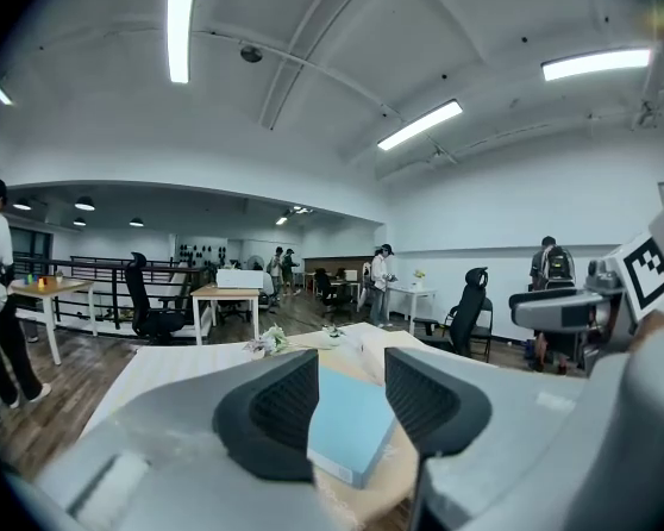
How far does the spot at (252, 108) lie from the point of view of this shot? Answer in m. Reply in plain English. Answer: Close to 2.17 meters.
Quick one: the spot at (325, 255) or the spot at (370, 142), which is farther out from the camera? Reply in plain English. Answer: The spot at (325, 255) is the farther one.
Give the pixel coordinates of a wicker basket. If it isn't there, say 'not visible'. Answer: not visible
